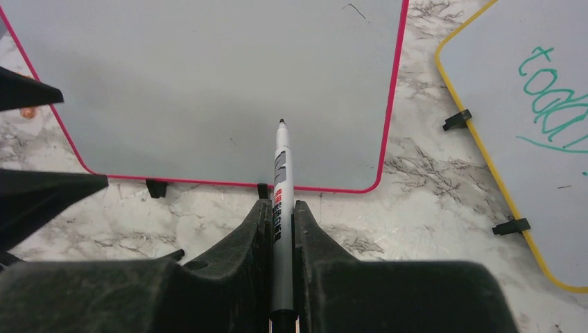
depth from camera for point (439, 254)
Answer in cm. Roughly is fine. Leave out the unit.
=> 38
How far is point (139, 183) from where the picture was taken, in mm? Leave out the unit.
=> 459
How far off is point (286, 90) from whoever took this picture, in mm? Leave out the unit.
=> 323
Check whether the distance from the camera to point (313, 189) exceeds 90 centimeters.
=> no
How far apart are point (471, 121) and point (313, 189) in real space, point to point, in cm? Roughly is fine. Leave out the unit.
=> 23
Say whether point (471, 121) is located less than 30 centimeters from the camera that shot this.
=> no
